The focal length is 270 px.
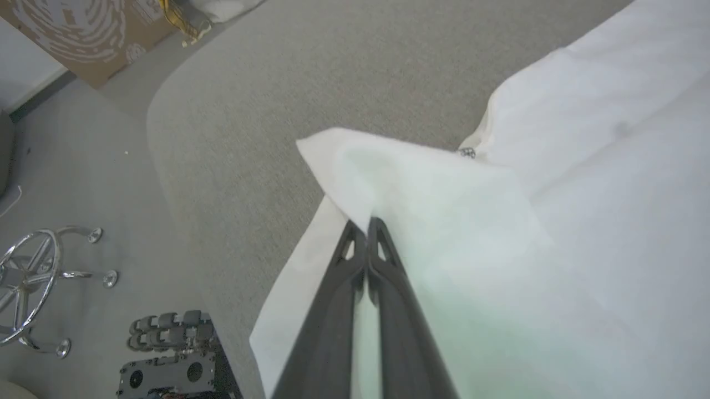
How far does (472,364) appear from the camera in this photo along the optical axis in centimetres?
11.5

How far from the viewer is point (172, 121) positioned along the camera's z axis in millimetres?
265

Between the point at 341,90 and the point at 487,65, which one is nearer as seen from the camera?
the point at 487,65

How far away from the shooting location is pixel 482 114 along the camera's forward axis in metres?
0.163

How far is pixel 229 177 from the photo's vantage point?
206 mm

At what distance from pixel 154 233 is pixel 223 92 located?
2.582ft

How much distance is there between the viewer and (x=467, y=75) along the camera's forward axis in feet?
0.589

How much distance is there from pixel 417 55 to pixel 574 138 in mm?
120

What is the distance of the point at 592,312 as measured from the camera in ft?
0.349

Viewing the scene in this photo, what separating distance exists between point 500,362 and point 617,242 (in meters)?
0.072

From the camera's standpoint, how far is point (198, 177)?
218mm

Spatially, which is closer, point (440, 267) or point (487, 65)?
point (440, 267)

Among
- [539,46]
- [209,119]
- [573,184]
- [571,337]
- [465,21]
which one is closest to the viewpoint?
[571,337]

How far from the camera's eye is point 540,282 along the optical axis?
0.378 feet

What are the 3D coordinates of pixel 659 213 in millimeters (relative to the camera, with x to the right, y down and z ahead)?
(133, 7, 113)

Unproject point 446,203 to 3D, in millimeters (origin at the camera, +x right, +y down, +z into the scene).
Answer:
(41, 2, 122)

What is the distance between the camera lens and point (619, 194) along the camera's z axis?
119 mm

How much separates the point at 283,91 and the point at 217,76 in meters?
0.098

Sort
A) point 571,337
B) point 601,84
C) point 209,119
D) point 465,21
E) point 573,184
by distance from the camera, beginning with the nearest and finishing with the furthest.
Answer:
point 571,337 → point 573,184 → point 601,84 → point 465,21 → point 209,119

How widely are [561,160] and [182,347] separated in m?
0.488

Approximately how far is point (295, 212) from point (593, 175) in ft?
0.518

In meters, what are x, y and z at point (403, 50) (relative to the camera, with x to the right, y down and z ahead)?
(0.038, -0.116, 0.210)

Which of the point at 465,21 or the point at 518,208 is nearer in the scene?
the point at 518,208
